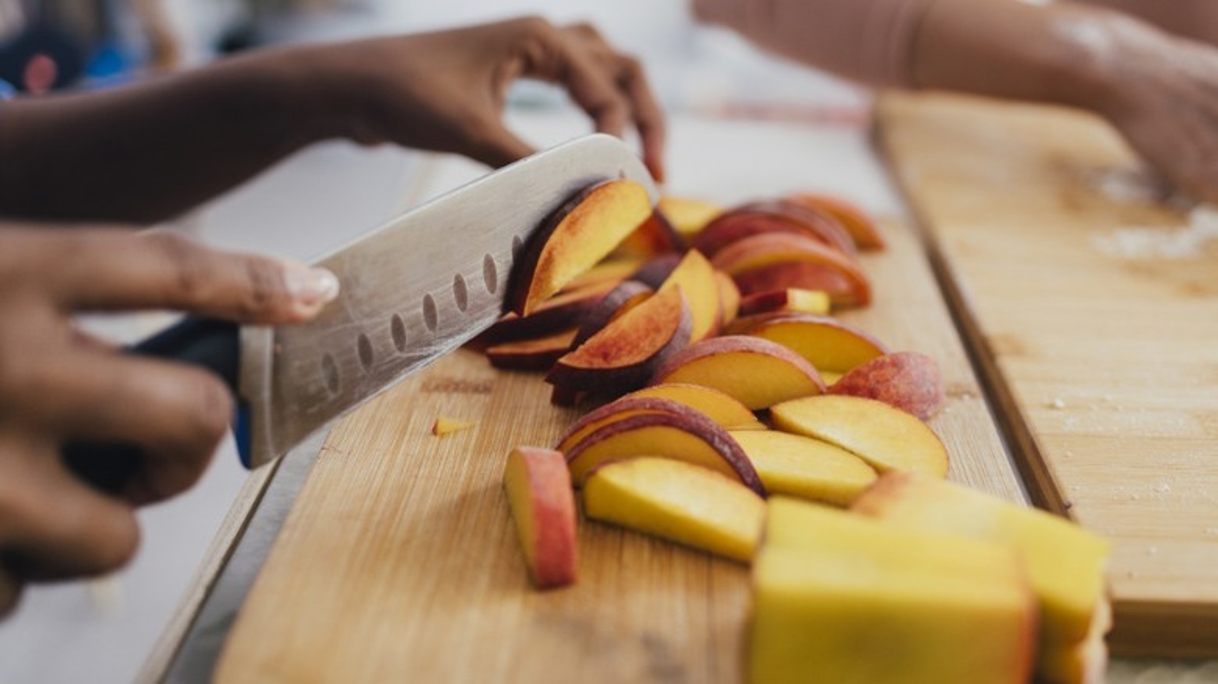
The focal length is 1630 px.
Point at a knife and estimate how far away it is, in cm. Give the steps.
Position in the image: (377, 308)
Endpoints: (91, 481), (625, 149)
Span in pixels = √((625 − 91)² + (481 − 149)²) = 629 px
Physical span ≈ 24.2 cm
Distance from the camera = focal length × physical span / span in pixels = 1630 × 24.2 / 629 = 62.7 cm
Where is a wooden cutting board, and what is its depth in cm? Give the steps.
Position in the image: (455, 542)
Endpoints: (230, 636), (986, 405)
Span in pixels = √((986 − 230)² + (636 − 405)²) = 791 px
Physical span ≈ 28.7 cm
Distance from the camera = focal length × physical span / span in pixels = 1630 × 28.7 / 791 = 59.1 cm
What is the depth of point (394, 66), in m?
0.810
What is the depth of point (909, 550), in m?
0.520
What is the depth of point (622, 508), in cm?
60.0
